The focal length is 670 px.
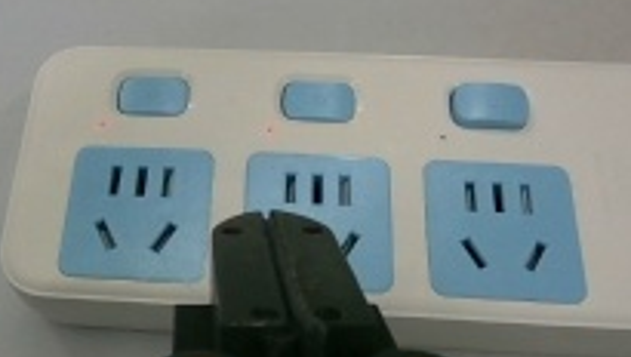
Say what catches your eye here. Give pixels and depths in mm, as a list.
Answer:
- power strip [367, 213]: 159 mm

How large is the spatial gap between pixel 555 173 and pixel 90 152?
0.112 meters

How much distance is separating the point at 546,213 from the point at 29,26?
0.538 ft

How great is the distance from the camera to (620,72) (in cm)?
18.6

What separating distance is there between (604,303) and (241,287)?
3.90 inches

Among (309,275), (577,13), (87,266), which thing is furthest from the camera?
(577,13)

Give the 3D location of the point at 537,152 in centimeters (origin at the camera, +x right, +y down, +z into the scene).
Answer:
(5.2, -0.6, 17.2)

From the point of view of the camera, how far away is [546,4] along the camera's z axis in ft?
0.765

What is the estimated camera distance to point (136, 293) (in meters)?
0.144

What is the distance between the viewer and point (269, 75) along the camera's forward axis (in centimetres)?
17.4

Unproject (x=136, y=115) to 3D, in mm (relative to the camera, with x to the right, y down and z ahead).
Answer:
(-45, -16, 166)

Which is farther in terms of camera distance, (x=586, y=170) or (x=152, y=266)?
(x=586, y=170)

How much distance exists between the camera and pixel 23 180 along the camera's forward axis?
15.4 centimetres

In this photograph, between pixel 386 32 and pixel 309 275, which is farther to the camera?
pixel 386 32

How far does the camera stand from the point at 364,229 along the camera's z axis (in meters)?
0.157

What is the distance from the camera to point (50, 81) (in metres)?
0.168

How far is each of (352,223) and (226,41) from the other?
0.087 metres

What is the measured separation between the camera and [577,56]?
0.224m
